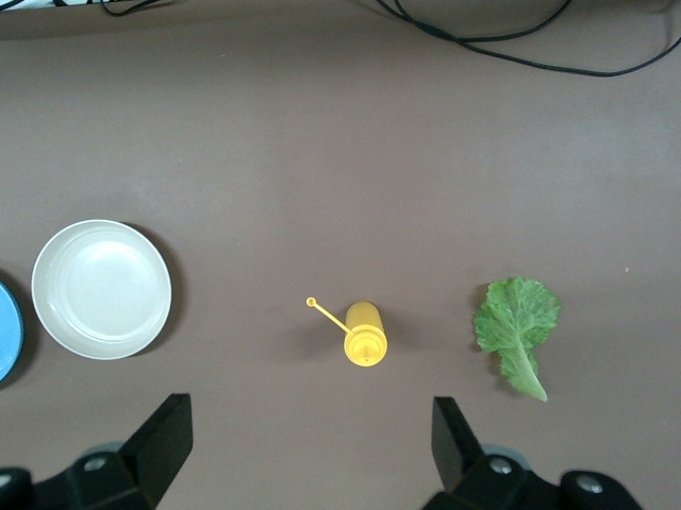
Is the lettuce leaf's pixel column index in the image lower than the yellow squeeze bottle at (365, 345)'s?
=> No.
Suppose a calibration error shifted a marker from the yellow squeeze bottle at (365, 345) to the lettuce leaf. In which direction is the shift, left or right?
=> Right.
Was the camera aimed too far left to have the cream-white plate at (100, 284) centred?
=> No.
